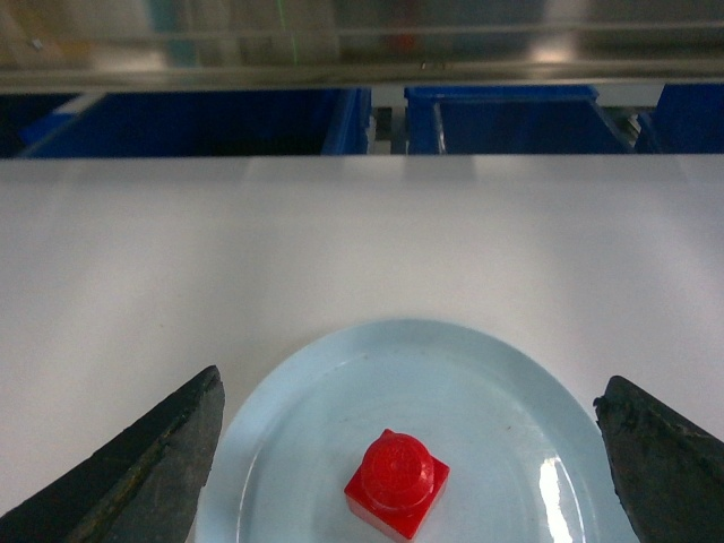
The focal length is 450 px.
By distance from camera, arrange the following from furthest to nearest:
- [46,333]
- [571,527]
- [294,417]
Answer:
[46,333]
[294,417]
[571,527]

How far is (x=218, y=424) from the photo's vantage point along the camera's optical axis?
96mm

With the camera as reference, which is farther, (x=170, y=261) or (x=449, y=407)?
(x=170, y=261)

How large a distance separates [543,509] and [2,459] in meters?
0.273

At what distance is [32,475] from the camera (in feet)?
0.754

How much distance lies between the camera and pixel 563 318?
273mm

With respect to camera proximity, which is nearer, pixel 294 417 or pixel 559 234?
pixel 294 417

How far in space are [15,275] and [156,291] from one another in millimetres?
108

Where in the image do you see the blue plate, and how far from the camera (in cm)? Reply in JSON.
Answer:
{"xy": [475, 375], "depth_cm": 24.8}

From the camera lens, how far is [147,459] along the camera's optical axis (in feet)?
0.230

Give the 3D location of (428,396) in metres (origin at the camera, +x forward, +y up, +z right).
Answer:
(0.243, -0.062, 0.030)

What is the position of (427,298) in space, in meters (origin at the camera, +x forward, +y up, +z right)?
(0.284, -0.010, 0.035)

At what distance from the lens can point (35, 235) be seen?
33.9 centimetres

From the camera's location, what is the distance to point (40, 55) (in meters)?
0.297

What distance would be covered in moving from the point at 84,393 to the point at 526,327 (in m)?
0.259

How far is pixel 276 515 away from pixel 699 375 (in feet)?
0.777

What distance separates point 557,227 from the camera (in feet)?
1.059

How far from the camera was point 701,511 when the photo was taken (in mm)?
73
